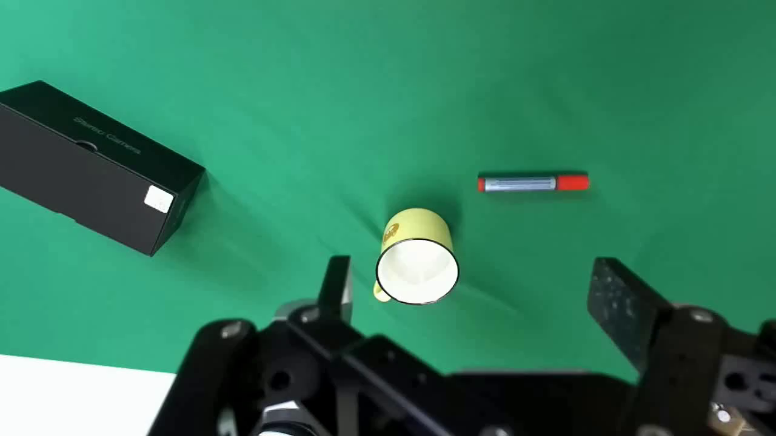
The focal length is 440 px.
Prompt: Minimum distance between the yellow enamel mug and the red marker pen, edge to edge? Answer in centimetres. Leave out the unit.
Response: 5.2

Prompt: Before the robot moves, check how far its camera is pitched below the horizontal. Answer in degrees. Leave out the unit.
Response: 59

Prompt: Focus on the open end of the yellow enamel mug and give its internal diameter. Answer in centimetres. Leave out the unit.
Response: 8.8

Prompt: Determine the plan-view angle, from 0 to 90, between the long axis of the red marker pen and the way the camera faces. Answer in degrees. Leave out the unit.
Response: 84

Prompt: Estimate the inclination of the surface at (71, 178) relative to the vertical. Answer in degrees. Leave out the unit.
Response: 89

